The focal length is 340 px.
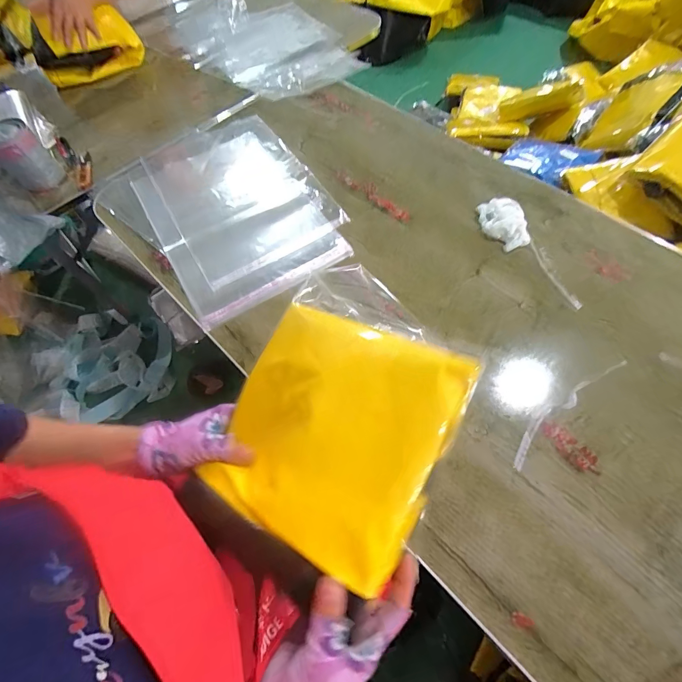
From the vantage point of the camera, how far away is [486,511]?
382 mm

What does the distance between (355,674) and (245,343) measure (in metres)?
0.376

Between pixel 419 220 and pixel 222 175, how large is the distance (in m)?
0.385

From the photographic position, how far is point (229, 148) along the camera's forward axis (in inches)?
27.53

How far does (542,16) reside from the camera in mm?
1915

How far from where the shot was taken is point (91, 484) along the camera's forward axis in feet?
0.863

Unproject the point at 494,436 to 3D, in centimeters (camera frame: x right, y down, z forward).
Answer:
(18.9, 11.7, 42.2)

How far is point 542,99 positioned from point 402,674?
1.546 metres

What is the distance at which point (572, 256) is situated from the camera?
0.540 meters

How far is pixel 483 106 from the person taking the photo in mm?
1342

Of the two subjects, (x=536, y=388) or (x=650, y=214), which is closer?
(x=536, y=388)

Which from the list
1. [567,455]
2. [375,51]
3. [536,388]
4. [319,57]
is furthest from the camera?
[375,51]

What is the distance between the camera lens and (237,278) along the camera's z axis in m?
0.557

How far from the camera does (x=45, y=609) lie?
0.177 m

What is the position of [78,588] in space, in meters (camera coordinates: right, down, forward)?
(-0.151, 0.142, 0.197)

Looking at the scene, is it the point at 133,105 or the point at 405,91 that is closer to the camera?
the point at 133,105

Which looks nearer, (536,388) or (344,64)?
(536,388)

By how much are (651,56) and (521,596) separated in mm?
2074

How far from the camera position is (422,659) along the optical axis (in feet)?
2.180

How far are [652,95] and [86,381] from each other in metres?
1.687

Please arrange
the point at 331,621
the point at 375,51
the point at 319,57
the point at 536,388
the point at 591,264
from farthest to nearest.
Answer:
1. the point at 375,51
2. the point at 319,57
3. the point at 591,264
4. the point at 536,388
5. the point at 331,621

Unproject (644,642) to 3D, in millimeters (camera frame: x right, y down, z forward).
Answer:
(290, 288, 327)

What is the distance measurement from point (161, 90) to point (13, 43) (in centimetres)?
92.7
